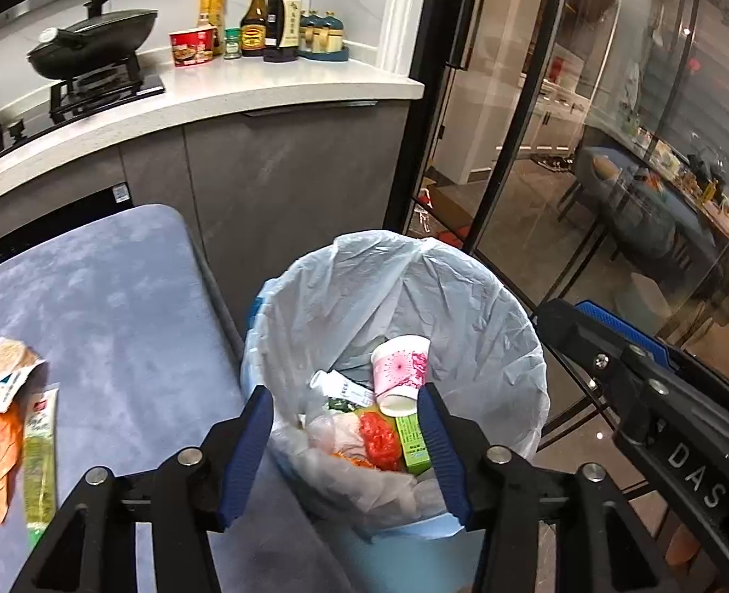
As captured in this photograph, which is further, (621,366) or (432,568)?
(432,568)

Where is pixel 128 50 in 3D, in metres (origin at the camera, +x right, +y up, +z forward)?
(-0.488, 0.534, 0.438)

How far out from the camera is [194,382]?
0.205 meters

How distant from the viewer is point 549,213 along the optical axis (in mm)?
2138

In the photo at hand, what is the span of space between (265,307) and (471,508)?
0.212m

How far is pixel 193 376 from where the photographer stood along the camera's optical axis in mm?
208

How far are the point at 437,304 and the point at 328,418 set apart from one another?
0.602 ft

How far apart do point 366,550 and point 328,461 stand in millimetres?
295

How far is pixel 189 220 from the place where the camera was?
591 millimetres

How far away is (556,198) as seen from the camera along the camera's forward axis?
2328 mm

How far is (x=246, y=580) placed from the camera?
128 millimetres

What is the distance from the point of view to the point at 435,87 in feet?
2.304

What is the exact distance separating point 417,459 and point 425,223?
82.7 cm

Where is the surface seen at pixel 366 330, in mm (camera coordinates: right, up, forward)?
(3, -40, 406)

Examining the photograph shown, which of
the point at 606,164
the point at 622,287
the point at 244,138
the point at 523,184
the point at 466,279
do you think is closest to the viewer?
the point at 466,279

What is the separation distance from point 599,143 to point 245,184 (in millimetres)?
1805

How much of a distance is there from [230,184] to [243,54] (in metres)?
0.468

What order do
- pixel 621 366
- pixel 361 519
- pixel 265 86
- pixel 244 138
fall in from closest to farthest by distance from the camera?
1. pixel 621 366
2. pixel 361 519
3. pixel 265 86
4. pixel 244 138

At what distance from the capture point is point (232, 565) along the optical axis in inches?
5.19

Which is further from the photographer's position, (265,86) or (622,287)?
(622,287)

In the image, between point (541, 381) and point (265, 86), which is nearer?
point (541, 381)

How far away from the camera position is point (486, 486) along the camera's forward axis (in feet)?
0.226

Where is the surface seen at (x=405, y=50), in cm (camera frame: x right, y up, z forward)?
(10.5, 57.5, 63.3)
